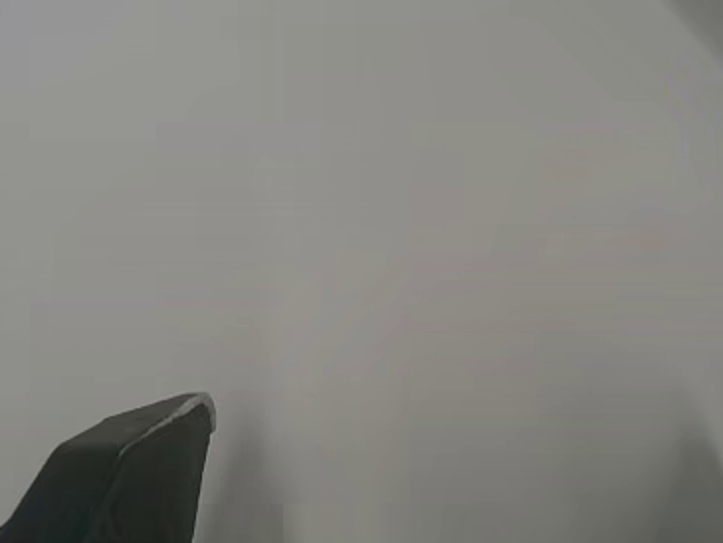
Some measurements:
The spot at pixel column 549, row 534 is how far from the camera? 4.0 in
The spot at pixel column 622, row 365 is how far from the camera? 4.4 in
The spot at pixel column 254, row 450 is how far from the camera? 4.4 in
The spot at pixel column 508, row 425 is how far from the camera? 4.3 in
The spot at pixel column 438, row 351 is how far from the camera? 4.6 in
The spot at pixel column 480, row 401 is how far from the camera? 4.4 in
